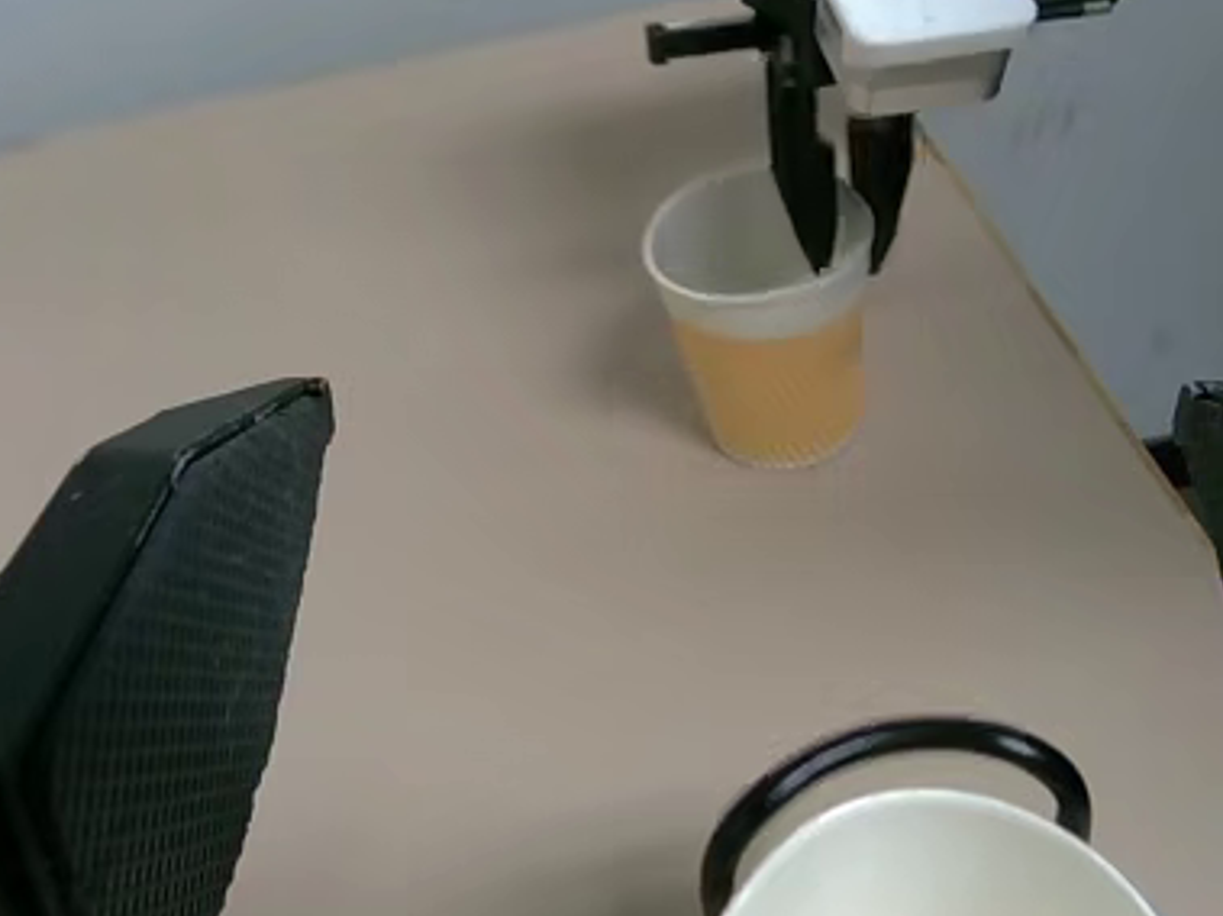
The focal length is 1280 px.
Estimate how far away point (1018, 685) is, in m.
0.35
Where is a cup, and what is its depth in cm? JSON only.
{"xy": [766, 327], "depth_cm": 38.7}
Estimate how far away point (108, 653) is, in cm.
6.4
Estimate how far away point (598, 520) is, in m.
0.42
